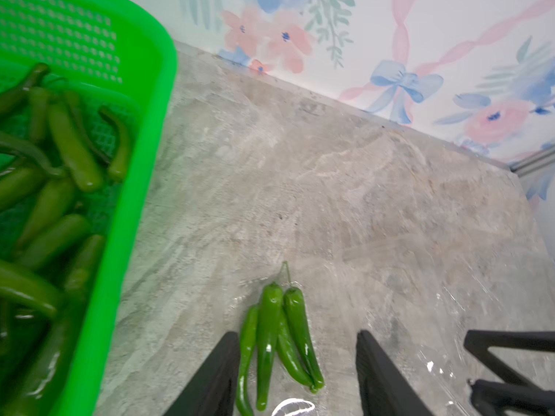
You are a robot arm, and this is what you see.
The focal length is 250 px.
> How far does the hand have to reach forward to get level with the bright green basket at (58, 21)?
a) 226 millimetres
b) 1090 millimetres
c) 382 millimetres
d) 645 millimetres
a)
> pointing at the bright green basket: required horizontal and vertical move
a) left: 234 millimetres and down: 126 millimetres
b) right: 234 millimetres and down: 126 millimetres
c) left: 234 millimetres and up: 126 millimetres
d) right: 234 millimetres and up: 126 millimetres
c)
